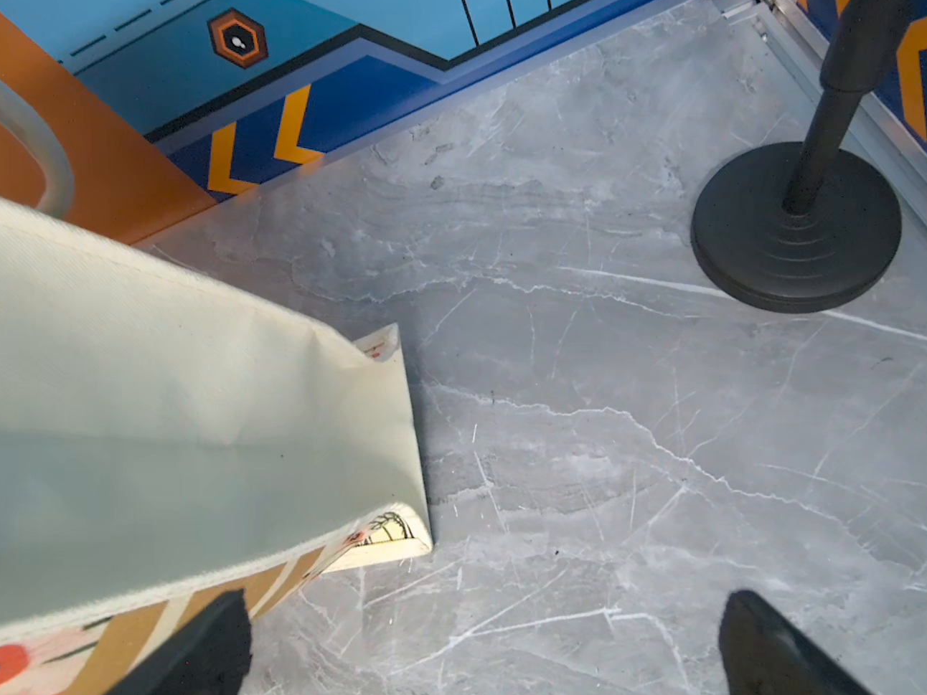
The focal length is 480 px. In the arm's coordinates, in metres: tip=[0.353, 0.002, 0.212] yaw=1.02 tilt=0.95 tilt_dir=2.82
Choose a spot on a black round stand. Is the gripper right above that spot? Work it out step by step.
Black round stand: at (799, 214)
Going straight down, the gripper lands at: (597, 607)
Offset right in the picture ≈ 0.141 m
Offset up in the picture ≈ 0.200 m
Picture right, in the arm's axes = (cos(yaw), sin(yaw)) = (cos(1.02), sin(1.02)) = (0.523, 0.852)
Picture up, in the arm's axes = (-sin(yaw), cos(yaw)) = (-0.852, 0.523)
Move = offset right × picture right + offset up × picture up = 0.141 × (0.523, 0.852) + 0.200 × (-0.852, 0.523) = (-0.097, 0.225) m
New position = tip + move = (0.353, 0.002) + (-0.097, 0.225) = (0.256, 0.227) m
Length of the move = √((-0.097)² + 0.225²) = 0.245 m
Lined up (within 0.02 m)? 0.245 ≥ 0.02, so no
